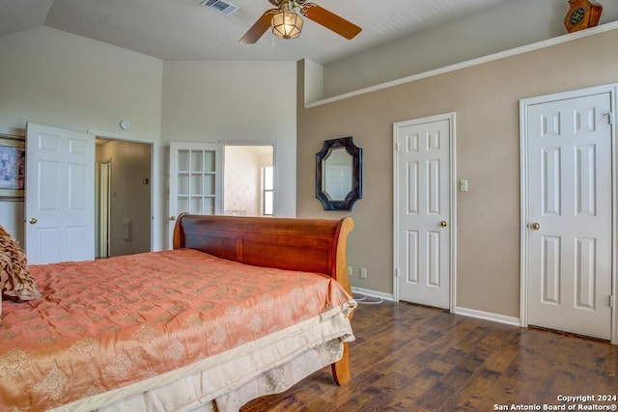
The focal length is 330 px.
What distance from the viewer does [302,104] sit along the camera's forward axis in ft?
15.8

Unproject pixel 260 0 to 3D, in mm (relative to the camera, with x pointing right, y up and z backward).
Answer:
(-487, 2053, -3324)

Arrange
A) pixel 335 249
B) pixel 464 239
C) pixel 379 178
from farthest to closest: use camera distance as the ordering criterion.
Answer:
pixel 379 178
pixel 464 239
pixel 335 249

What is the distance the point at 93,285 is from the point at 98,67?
377 centimetres

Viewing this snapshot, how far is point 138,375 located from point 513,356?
2455mm

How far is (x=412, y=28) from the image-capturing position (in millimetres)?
3908

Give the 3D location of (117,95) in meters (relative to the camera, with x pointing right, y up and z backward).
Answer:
(-2.56, 1.48, -4.45)

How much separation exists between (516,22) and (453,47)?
2.03ft

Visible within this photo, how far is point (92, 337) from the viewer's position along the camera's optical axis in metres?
1.04

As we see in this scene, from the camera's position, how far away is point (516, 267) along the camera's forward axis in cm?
307

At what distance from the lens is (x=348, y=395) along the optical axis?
1878mm

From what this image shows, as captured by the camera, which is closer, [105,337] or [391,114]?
[105,337]

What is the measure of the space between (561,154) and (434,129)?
1.16m

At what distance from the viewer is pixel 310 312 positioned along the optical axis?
1.71m

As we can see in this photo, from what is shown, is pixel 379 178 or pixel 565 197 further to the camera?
pixel 379 178

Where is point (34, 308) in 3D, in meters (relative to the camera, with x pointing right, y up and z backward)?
(-1.06, -0.39, -1.28)

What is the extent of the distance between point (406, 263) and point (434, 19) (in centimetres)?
276

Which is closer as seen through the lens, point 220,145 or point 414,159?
point 414,159

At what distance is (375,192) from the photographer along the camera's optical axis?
4.08m

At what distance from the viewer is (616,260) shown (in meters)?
2.61

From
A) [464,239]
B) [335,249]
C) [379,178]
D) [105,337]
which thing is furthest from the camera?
[379,178]

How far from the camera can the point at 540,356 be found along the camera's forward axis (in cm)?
238

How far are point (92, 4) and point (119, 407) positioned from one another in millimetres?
3995
